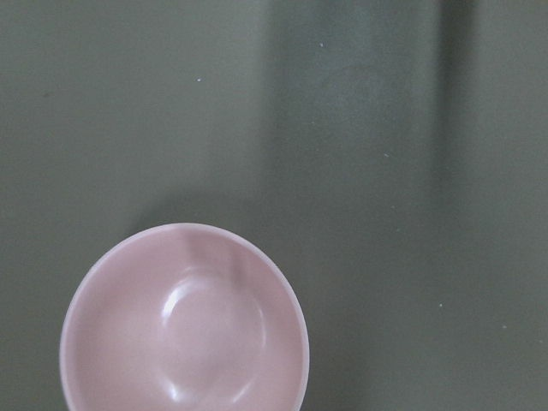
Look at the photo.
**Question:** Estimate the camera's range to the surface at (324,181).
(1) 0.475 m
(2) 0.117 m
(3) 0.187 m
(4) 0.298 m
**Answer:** 4

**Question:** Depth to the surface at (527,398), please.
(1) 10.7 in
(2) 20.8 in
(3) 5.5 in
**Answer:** 1

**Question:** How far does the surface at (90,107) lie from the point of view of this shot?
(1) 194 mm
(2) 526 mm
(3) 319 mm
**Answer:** 3

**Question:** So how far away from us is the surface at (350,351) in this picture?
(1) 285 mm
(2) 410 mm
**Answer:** 1

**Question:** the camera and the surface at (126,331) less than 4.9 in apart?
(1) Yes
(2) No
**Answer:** 2

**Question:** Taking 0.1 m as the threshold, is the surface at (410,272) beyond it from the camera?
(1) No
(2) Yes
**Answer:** 2

